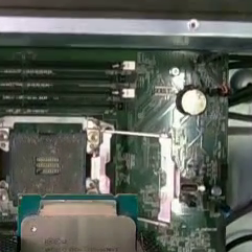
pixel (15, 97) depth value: 12.3 in.
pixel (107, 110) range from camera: 12.9 in.
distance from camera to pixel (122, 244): 6.2 in.
